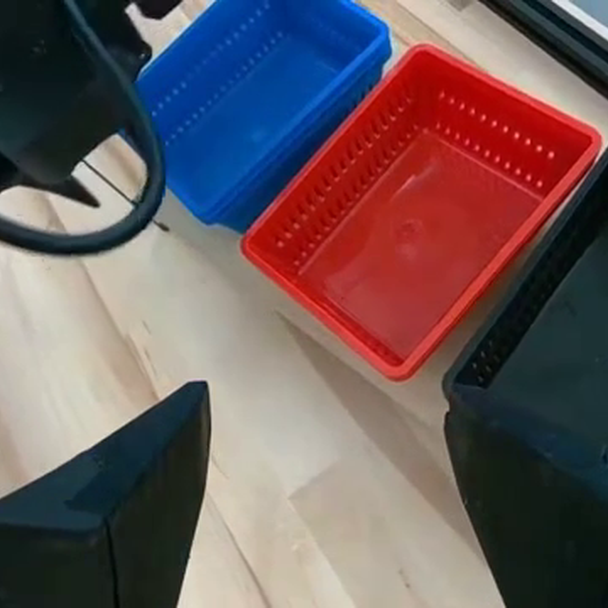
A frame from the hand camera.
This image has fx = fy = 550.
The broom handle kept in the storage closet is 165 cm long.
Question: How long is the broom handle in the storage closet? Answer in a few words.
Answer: 165 cm

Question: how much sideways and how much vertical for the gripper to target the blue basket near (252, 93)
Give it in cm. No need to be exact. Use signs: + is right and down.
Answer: -3, -6

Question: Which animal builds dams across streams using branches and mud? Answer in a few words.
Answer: The beaver

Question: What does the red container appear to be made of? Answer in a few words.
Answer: Plastic

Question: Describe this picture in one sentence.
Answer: Empty blue, red and black baskets sit on a pale wooden surface, with dark gripper fingers in the lower corners and a black object with a curved cable at the upper left.

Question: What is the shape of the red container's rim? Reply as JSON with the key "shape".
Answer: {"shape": "rectangle with rounded corners"}

